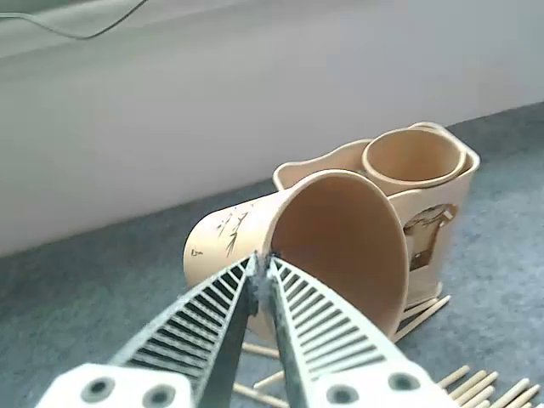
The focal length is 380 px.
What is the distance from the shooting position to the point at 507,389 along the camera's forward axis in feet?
1.025

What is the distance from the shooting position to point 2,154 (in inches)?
17.94

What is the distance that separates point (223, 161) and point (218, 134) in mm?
43

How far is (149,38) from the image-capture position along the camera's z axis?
0.415 meters

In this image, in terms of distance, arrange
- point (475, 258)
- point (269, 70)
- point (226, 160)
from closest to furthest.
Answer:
1. point (475, 258)
2. point (269, 70)
3. point (226, 160)

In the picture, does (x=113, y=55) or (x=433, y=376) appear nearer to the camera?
(x=433, y=376)

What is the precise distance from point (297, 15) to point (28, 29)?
0.276 meters

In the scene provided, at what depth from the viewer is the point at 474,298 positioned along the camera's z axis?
0.378 metres

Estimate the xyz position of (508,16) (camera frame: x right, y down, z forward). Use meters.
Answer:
(0.316, -0.249, 0.510)

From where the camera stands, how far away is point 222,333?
9.7 cm

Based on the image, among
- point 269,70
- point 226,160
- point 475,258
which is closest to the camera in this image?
point 475,258

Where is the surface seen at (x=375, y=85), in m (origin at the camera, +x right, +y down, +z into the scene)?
(0.140, -0.161, 0.524)

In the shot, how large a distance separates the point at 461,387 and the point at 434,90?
40.2 cm

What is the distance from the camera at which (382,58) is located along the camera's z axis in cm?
50.1

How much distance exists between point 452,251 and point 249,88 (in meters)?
0.305

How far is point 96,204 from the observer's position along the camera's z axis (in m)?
0.527

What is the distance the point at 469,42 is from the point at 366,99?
154 mm

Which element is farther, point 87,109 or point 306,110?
point 306,110

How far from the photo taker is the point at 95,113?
0.452 meters

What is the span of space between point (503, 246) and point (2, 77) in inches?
22.31

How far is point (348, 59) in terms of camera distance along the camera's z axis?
1.605 feet

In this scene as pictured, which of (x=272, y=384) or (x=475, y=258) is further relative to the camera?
(x=475, y=258)

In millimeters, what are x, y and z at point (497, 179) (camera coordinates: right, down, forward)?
(290, -31, 496)
